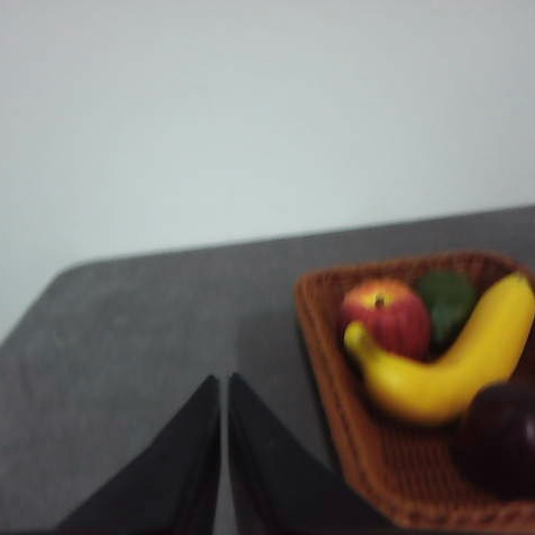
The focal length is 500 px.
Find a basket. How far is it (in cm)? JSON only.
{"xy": [398, 467], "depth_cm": 31.9}
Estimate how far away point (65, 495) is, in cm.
34.6
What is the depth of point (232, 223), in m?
0.733
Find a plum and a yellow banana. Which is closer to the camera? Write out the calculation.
Plum: pixel (512, 446), depth: about 26.7 cm
Yellow banana: pixel (418, 392), depth: about 31.4 cm
Depths: 26.7 < 31.4
Answer: plum
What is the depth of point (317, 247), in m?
0.696
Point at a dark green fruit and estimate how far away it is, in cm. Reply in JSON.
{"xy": [447, 292], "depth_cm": 41.2}
